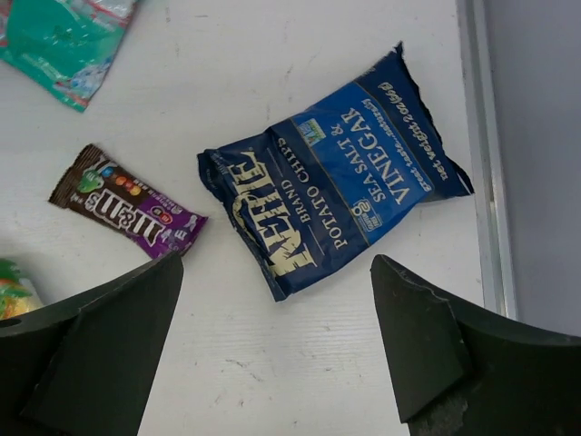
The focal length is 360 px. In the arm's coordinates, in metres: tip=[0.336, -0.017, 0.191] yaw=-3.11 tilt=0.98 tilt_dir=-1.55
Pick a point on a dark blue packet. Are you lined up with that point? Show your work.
Dark blue packet: pixel (311, 190)
Going straight down, the gripper lands at: (280, 259)
Error right in the image ≈ 0.026 m
Error up in the image ≈ 0.058 m
Image right, in the arm's axes = (cos(yaw), sin(yaw)) = (cos(-3.11), sin(-3.11)) = (-1.000, -0.032)
Image up, in the arm's axes = (-sin(yaw), cos(yaw)) = (0.032, -1.000)
Move = error right · image right + error up · image up = 0.026 · (-1.000, -0.032) + 0.058 · (0.032, -1.000) = (-0.024, -0.059) m
Goal = tip + move = (0.336, -0.017) + (-0.024, -0.059) = (0.312, -0.076) m
Length of the move = √((-0.024)² + (-0.059)²) = 0.064 m
Lined up (within 0.02 m)? 0.064 ≥ 0.02, so no
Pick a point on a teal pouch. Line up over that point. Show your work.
Teal pouch: pixel (61, 41)
Going straight down, the gripper lands at: (280, 259)
Error right in the image ≈ -0.190 m
Error up in the image ≈ 0.186 m
Image right, in the arm's axes = (cos(yaw), sin(yaw)) = (cos(-3.11), sin(-3.11)) = (-1.000, -0.032)
Image up, in the arm's axes = (-sin(yaw), cos(yaw)) = (0.032, -1.000)
Move = error right · image right + error up · image up = -0.190 · (-1.000, -0.032) + 0.186 · (0.032, -1.000) = (0.196, -0.180) m
Goal = tip + move = (0.336, -0.017) + (0.196, -0.180) = (0.532, -0.197) m
Length of the move = √(0.196² + (-0.180)²) = 0.266 m
Lined up to begin with (within 0.02 m)? 0.266 ≥ 0.02, so no
